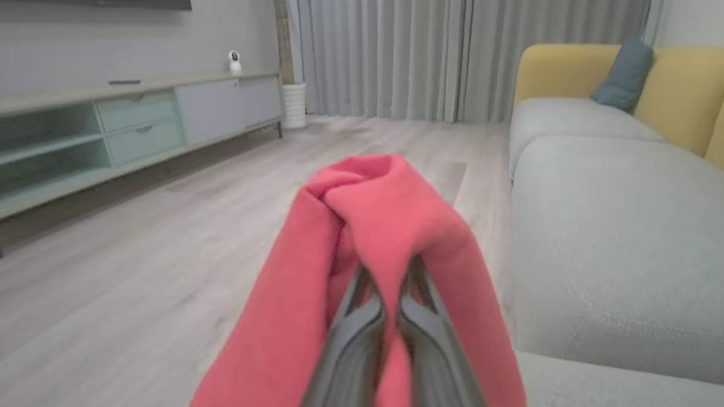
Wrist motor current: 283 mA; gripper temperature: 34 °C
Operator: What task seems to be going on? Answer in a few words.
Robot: Picking up a piece of fabric
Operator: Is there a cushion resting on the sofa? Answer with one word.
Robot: Yes
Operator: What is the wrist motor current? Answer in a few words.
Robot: 283 mA
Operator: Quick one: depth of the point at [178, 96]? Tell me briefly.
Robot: The scene depth at the point at [178, 96] is 2.05 meters.
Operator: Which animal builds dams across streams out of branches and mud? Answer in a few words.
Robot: The beaver
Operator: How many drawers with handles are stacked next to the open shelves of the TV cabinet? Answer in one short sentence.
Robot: There are two drawers.
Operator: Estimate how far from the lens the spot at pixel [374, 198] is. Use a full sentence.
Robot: Judging by eye, the spot at pixel [374, 198] is 0.10 meters from the camera.
